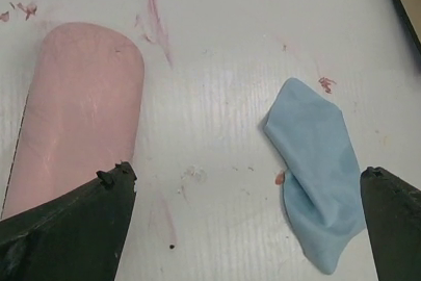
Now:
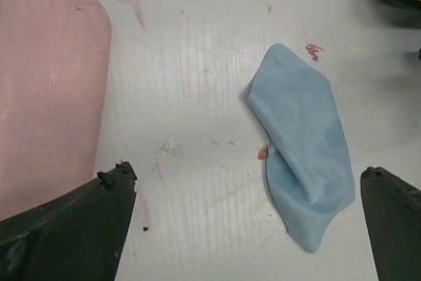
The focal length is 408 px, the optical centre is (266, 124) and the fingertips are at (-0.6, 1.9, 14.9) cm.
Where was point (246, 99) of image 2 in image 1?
[264, 128]
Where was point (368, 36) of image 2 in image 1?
[379, 69]
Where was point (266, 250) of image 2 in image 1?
[284, 270]
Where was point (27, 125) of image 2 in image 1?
[73, 149]
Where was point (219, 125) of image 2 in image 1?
[239, 152]
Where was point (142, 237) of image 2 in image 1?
[169, 255]
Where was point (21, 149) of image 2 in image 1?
[67, 170]
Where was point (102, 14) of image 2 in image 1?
[137, 54]
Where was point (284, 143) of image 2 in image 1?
[299, 168]
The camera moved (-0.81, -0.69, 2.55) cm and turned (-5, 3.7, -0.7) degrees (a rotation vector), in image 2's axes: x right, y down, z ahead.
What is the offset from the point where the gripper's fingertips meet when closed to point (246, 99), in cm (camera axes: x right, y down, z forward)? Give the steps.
Match in image 1: (264, 128)
Lens distortion: small
With the camera's turn undone = (264, 128) rotated by (5, -3.7, 0.7) degrees = (238, 92)
Parallax in x = 238 − 246 = -8 px, too small to triangulate
Estimated depth ≈ 29.3 cm
Right of the camera = (x − centre x) × depth ÷ focal length = (246 − 266) × 29.3 ÷ 408 = -1.4 cm
Down from the camera = (y − centre y) × depth ÷ focal length = (99 − 124) × 29.3 ÷ 408 = -1.8 cm
From the fingertips = (right, down, depth) − fingertips = (-1.4, -1.8, 29.3) − (-0.6, 1.9, 14.9) = (-0.8, -3.7, 14.4) cm
Between the fingers? no
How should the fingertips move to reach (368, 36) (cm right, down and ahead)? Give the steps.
Match in image 1: (379, 69)
Lens distortion: small
With the camera's turn undone = (379, 69) rotated by (5, -3.7, 0.7) degrees = (353, 35)
Parallax in x = 353 − 368 = -15 px
Pixels from centre = 353 − 266 = 87 px
Depth = (focal length × move right − pixels from centre × move ahead) ÷ parallax = (408 × (-0.81) − 87 × 2.55) ÷ (-15) = (-330.48 − 221.85) ÷ (-15) = -552.33 ÷ (-15) = 36.8 cm
Right of the camera = (x − centre x) × depth ÷ focal length = (368 − 266) × 36.8 ÷ 408 = 9.2 cm
Down from the camera = (y − centre y) × depth ÷ focal length = (36 − 124) × 36.8 ÷ 408 = -7.9 cm
From the fingertips = (right, down, depth) − fingertips = (9.2, -7.9, 36.8) − (-0.6, 1.9, 14.9) = (9.8, -9.8, 21.9) cm
Between the fingers? no
